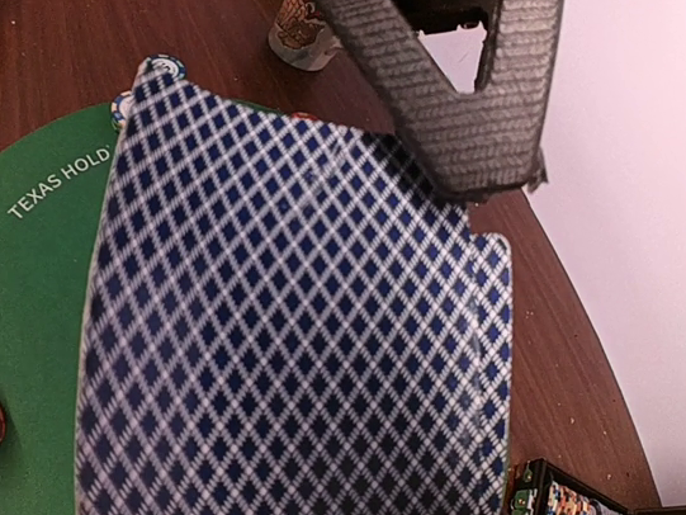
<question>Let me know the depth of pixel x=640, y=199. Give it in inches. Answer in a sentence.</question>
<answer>In this image, the depth of pixel x=640, y=199 is roughly 18.2 in.</answer>
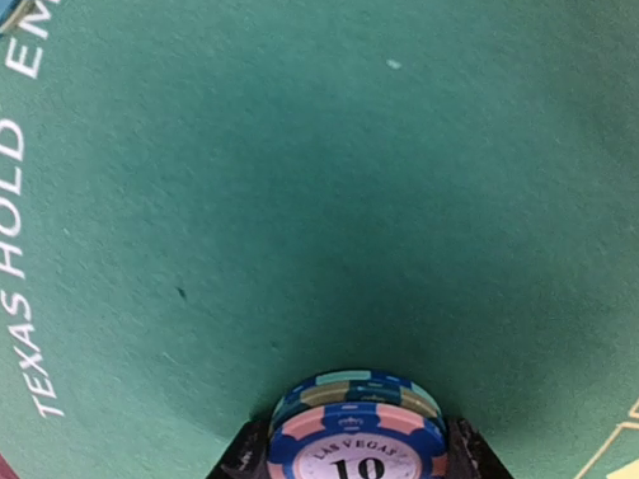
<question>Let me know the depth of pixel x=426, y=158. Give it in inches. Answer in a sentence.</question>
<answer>In this image, the depth of pixel x=426, y=158 is roughly 2.8 in.</answer>
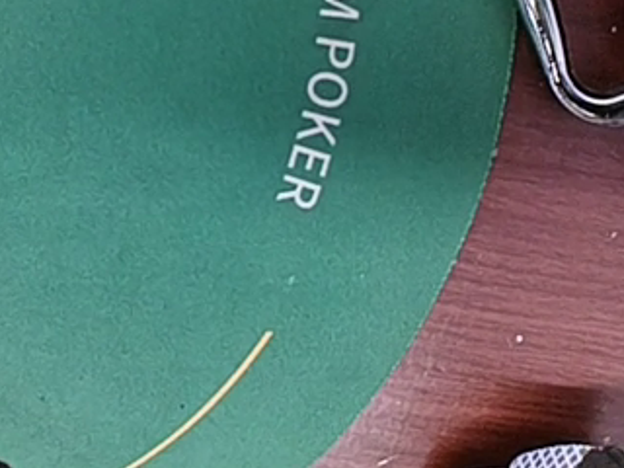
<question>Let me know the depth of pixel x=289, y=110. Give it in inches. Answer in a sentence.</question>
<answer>In this image, the depth of pixel x=289, y=110 is roughly 6.9 in.</answer>
